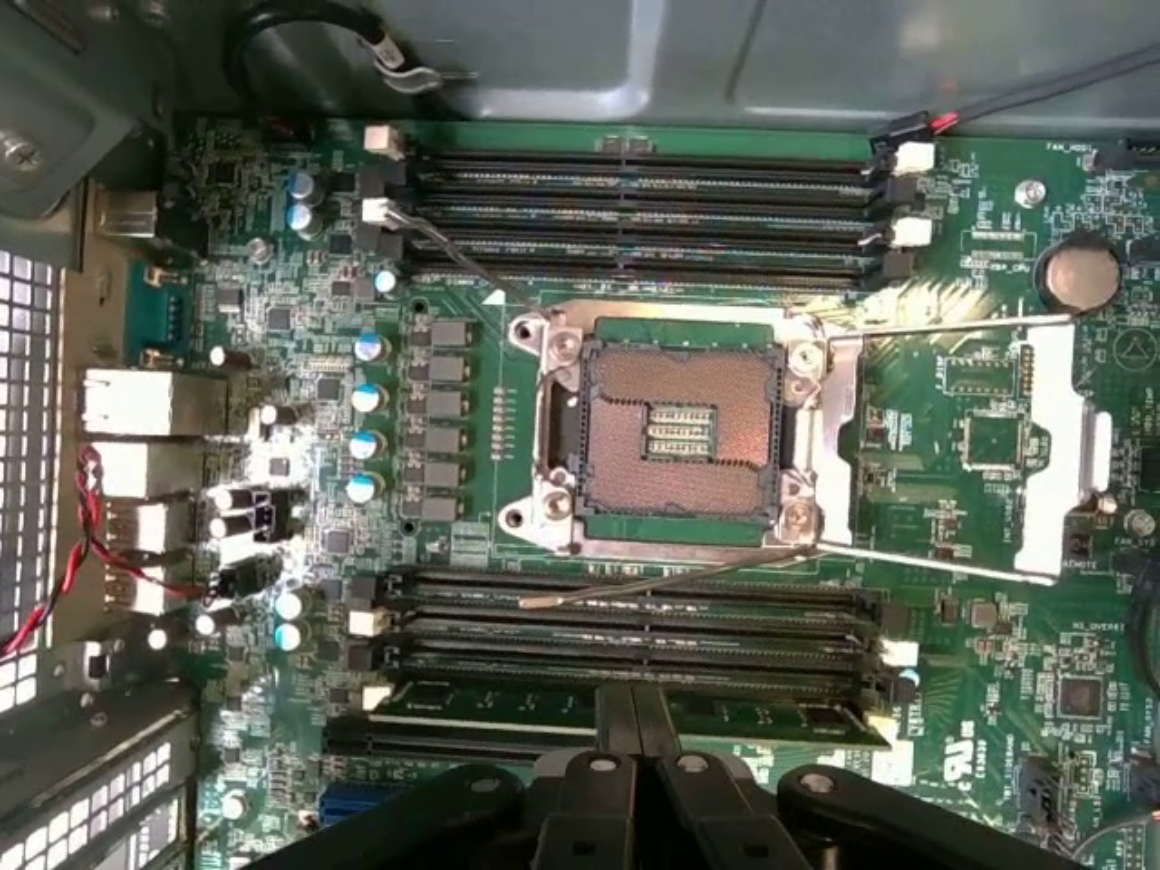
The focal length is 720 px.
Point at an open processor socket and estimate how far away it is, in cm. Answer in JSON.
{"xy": [680, 423], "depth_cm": 21.3}
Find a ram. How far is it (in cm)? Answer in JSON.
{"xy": [488, 700], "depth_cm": 20.0}
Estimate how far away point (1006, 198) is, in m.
0.208
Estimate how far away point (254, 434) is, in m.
0.216
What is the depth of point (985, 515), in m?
0.208
